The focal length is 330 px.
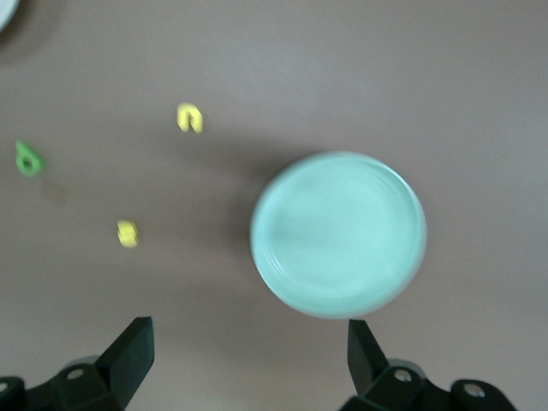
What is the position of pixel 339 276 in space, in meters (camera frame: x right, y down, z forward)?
(0.079, 0.087, 0.415)

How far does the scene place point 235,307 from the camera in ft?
1.414

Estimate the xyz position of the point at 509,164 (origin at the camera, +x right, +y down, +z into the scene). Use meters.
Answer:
(0.272, -0.049, 0.383)

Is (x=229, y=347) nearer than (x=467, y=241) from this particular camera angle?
No

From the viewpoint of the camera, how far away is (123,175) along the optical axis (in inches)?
14.95

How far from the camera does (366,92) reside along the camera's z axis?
1.173 feet

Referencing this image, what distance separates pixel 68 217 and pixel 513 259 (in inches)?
21.80

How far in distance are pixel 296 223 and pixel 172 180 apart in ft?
0.502

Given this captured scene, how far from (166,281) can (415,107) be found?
1.184 ft

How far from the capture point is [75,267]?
411 millimetres

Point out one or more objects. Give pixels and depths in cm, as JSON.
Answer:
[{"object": "green plate", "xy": [338, 233], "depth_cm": 39.9}]

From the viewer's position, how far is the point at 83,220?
1.291ft

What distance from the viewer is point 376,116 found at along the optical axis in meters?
0.365

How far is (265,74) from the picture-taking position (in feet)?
1.151

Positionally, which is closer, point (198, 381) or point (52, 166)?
point (52, 166)

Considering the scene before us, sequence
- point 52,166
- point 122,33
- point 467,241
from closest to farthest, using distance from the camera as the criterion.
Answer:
point 122,33, point 52,166, point 467,241

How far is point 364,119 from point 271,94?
4.15 inches

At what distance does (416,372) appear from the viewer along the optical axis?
0.106 meters
